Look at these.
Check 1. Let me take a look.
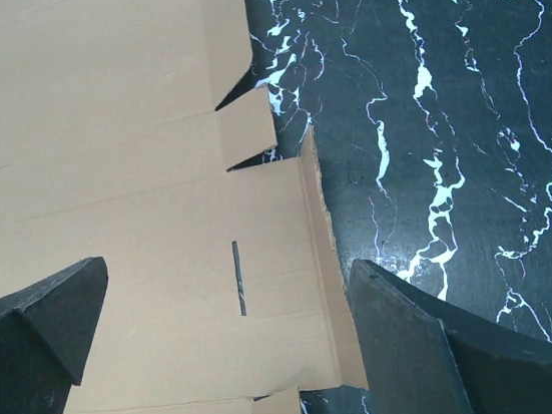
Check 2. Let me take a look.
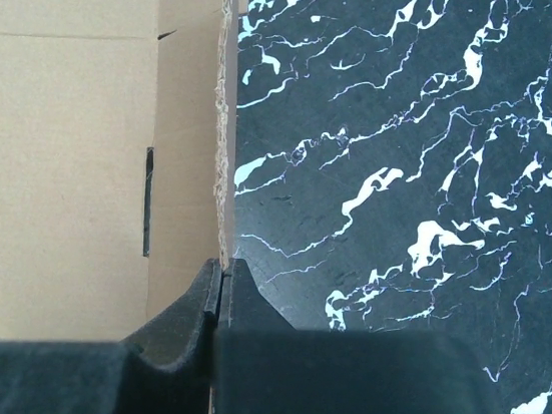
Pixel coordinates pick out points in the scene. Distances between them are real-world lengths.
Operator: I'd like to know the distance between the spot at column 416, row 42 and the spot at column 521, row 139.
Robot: About 104 mm.
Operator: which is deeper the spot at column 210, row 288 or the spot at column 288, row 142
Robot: The spot at column 288, row 142.
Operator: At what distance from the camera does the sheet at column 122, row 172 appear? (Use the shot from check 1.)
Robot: About 394 mm.
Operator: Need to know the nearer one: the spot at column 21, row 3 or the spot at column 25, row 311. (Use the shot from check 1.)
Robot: The spot at column 25, row 311.
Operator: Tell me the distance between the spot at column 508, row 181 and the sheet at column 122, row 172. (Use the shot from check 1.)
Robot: About 318 mm.
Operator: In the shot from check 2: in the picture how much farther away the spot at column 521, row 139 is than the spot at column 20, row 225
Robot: About 95 mm.
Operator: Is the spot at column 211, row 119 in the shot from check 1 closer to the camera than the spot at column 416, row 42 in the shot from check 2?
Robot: No.
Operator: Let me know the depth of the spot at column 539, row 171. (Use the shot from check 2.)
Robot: About 326 mm.
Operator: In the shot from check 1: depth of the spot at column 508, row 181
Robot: About 326 mm.
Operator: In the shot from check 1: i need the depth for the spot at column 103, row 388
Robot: About 345 mm.
